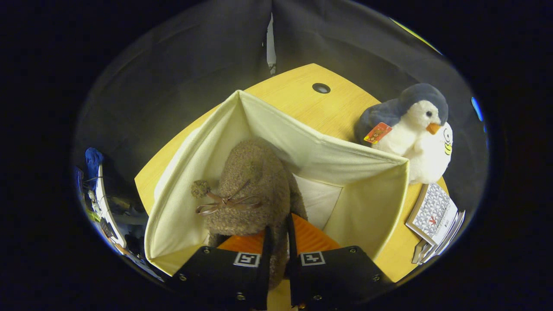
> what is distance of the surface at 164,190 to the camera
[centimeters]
Close to 8.6 cm.
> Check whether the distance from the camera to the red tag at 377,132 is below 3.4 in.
No
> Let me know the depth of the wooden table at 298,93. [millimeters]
The wooden table at 298,93 sits about 360 mm away.
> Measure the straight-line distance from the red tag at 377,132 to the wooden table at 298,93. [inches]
My estimate is 10.2 in.
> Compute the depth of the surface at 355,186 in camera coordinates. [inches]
The surface at 355,186 sits about 7.2 in away.
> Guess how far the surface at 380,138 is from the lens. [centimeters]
Around 20.9 cm.
